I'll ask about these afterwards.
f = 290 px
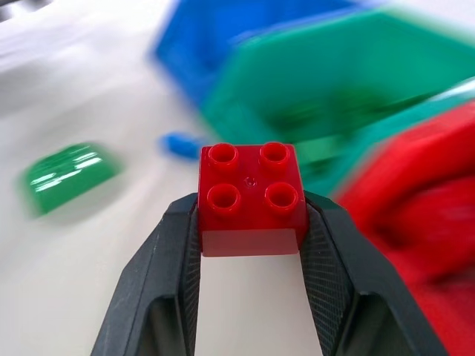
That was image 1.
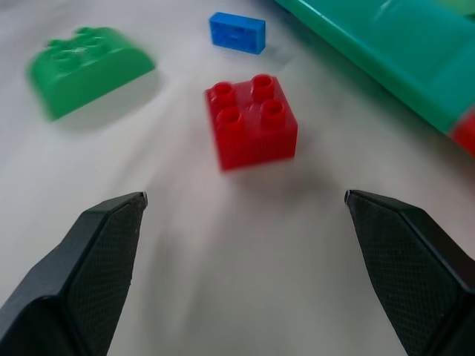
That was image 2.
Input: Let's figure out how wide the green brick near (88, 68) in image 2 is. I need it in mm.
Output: 34 millimeters
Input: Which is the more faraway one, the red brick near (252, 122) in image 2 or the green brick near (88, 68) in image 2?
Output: the green brick
